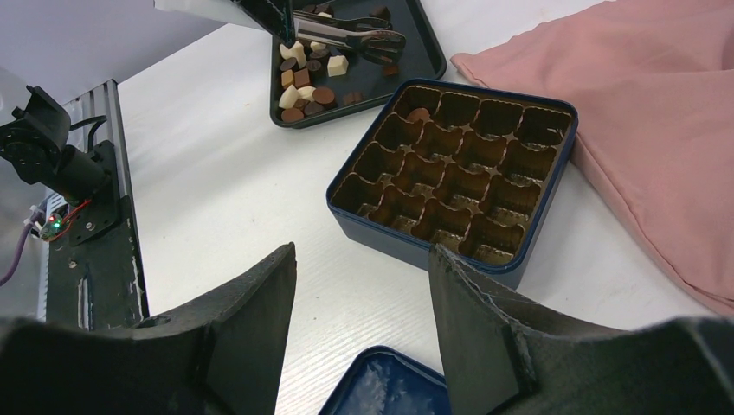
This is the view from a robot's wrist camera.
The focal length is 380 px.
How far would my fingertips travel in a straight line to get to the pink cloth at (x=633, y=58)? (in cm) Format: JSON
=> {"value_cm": 39.1}
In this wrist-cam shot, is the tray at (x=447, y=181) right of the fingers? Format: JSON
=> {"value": true}
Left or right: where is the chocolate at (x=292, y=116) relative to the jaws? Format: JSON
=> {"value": "left"}
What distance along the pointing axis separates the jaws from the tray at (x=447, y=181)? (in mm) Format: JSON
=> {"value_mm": 162}
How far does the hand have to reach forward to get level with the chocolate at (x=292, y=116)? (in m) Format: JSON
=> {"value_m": 0.328}
